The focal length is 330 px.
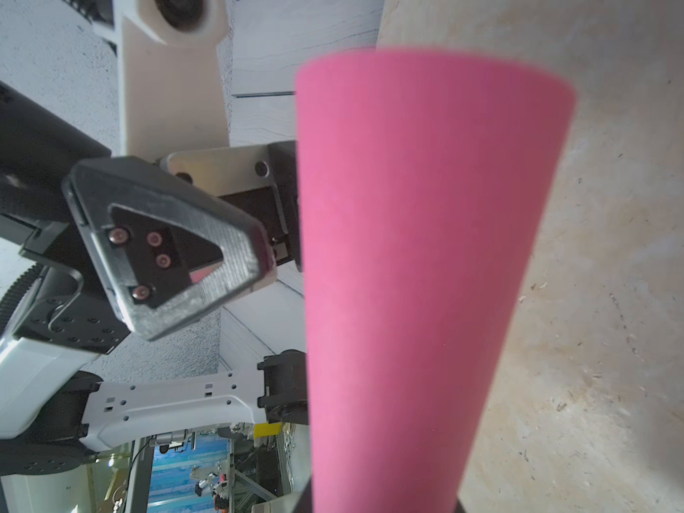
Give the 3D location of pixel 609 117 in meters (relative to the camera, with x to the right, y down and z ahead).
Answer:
(0.165, -0.079, 0.189)

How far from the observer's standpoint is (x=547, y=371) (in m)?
0.211

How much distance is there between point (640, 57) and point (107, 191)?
0.266 meters

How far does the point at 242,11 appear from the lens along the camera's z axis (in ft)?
1.719

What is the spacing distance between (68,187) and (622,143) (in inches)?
10.50

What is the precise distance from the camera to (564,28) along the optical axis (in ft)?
0.734

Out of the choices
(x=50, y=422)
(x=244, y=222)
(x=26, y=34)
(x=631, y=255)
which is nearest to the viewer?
(x=244, y=222)

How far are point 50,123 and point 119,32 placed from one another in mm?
76

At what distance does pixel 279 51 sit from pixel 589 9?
17.78 inches

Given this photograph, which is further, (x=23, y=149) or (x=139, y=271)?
(x=23, y=149)

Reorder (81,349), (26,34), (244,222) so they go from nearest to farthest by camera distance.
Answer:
(244,222) < (81,349) < (26,34)

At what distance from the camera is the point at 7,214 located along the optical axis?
0.192 metres

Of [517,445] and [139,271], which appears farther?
[517,445]

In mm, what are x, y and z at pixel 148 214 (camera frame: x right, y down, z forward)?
(-58, -11, 108)

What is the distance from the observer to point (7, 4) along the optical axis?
47.7 centimetres

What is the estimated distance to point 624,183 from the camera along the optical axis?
0.177 m

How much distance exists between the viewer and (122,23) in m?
0.134

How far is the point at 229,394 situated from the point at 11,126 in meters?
0.327

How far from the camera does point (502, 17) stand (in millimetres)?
282

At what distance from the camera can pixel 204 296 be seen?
109 millimetres

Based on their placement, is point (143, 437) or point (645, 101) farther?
point (143, 437)

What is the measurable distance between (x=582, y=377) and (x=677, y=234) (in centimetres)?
9.2

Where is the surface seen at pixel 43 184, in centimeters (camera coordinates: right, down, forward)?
(-14.6, -3.3, 18.3)
